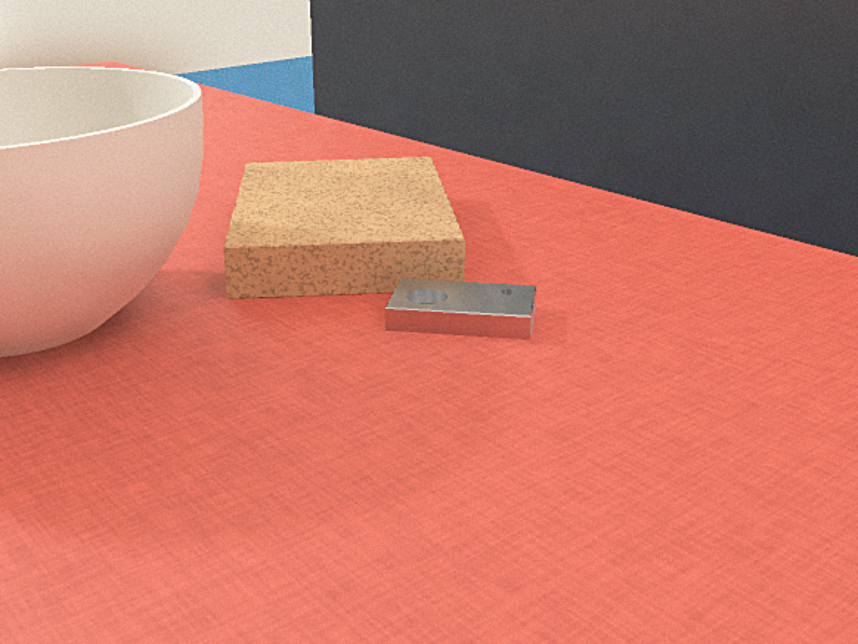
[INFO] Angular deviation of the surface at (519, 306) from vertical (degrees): 90 degrees
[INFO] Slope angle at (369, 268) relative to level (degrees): 90 degrees
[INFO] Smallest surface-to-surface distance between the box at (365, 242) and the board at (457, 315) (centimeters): 0.8 cm
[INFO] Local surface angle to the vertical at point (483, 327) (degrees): 0 degrees
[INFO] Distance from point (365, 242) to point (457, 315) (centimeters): 6.7 cm
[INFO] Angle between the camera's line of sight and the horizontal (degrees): 23 degrees
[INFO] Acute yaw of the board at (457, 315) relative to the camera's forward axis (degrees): 81 degrees
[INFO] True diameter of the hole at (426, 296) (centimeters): 1.9 cm
